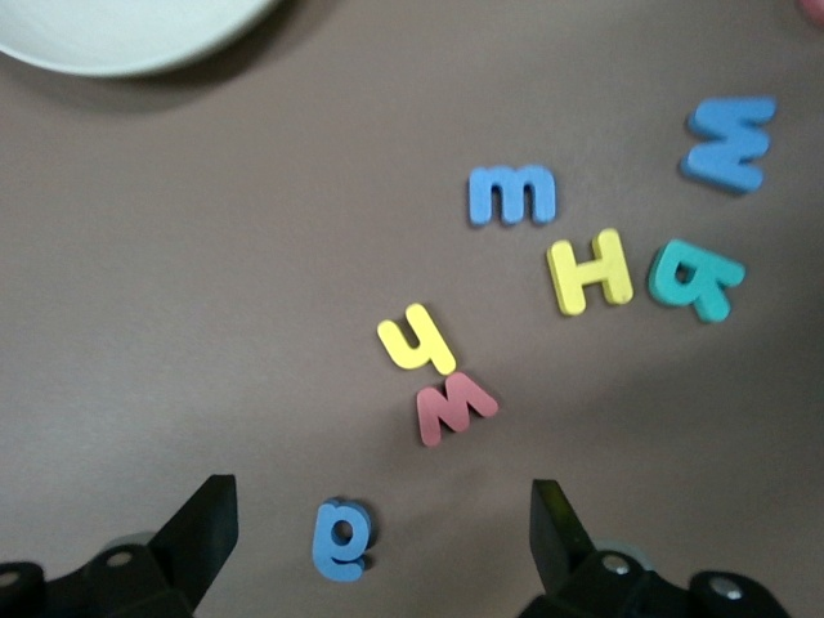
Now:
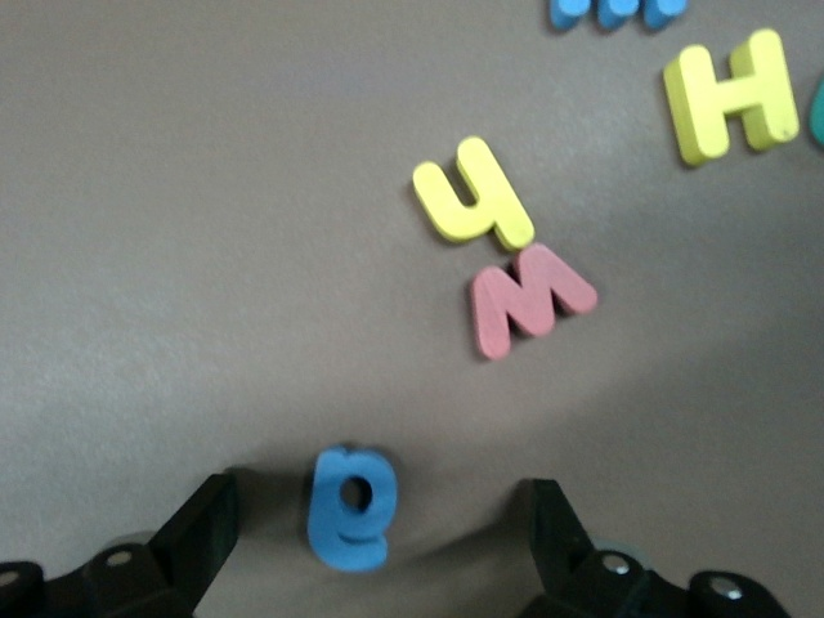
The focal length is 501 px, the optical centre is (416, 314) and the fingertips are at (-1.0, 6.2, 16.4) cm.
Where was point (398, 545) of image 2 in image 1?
[371, 565]
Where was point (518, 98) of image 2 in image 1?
[449, 273]
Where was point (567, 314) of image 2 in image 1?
[478, 417]
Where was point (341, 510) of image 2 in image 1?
[333, 542]
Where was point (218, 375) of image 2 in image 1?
[258, 452]
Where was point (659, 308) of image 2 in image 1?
[542, 412]
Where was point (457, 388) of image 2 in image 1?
[409, 463]
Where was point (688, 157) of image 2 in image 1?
[562, 310]
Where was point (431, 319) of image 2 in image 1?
[392, 418]
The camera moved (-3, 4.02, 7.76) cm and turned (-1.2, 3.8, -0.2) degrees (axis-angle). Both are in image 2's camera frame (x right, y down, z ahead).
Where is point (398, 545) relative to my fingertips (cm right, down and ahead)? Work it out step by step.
Match in image 1: (371, 565)
Lens distortion: small
Corrected for the turn = (371, 565) rotated by (1.2, -3.8, 0.2) degrees = (337, 554)
Parallax in x = 337 - 398 = -61 px
Pixels from centre = 337 - 416 = -79 px
Depth = (focal length * move right - pixels from centre * move ahead) / parallax = (501 * (-3) - (-79) * 7.76) / (-61) = (-1503 - (-613.04)) / (-61) = -889.96 / (-61) = 14.6 cm
Right of the camera = (x - centre x) * depth / focal length = (398 - 416) * 14.6 / 501 = -0.5 cm
Down from the camera = (y - centre y) * depth / focal length = (545 - 314) * 14.6 / 501 = 6.7 cm
Offset = (right, down, depth) - fingertips = (-0.5, 6.7, 14.6) - (-1.0, 6.2, 16.4) = (0.5, 0.5, -1.8) cm
Would the fingertips close on that exact spot? yes
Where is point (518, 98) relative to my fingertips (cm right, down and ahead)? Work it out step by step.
Match in image 1: (449, 273)
Lens distortion: small
Corrected for the turn = (449, 273) rotated by (1.2, -3.8, 0.2) degrees = (416, 263)
Parallax in y = 263 - 98 = 165 px
Pixels from centre = 263 - 314 = -51 px
Depth = (focal length * move down - pixels from centre * move ahead) / parallax = (501 * 4.02 - (-51) * 7.76) / 165 = (2014.02 - (-395.76)) / 165 = 2409.78 / 165 = 14.6 cm
Right of the camera = (x - centre x) * depth / focal length = (518 - 416) * 14.6 / 501 = 3.0 cm
Down from the camera = (y - centre y) * depth / focal length = (98 - 314) * 14.6 / 501 = -6.3 cm
Offset = (right, down, depth) - fingertips = (3.0, -6.3, 14.6) - (-1.0, 6.2, 16.4) = (4.0, -12.5, -1.8) cm
Would the fingertips close on that exact spot? no
